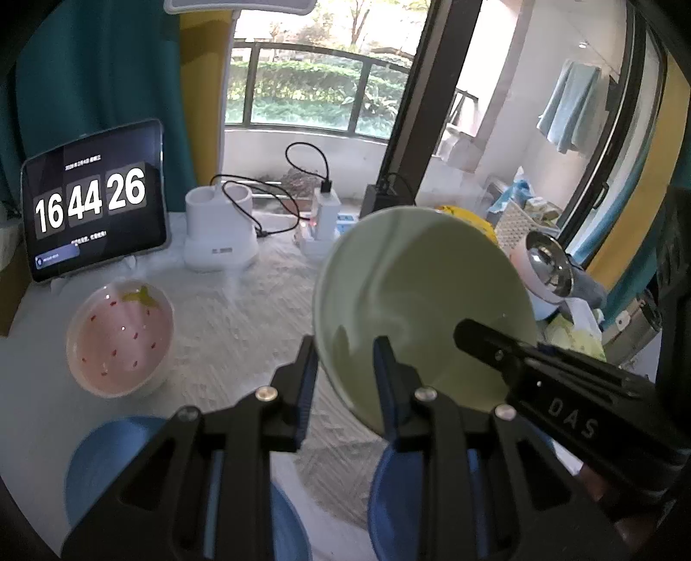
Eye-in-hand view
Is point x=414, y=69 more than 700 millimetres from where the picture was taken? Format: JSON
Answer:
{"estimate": false}
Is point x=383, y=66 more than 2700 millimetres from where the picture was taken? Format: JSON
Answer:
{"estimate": false}
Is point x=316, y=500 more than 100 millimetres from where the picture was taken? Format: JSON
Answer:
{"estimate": true}
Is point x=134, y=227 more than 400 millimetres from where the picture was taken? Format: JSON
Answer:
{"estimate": false}
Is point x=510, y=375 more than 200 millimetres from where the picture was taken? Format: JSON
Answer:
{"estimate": false}
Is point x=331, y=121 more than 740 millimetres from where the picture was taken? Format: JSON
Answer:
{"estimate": true}
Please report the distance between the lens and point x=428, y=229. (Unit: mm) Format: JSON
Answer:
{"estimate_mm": 146}
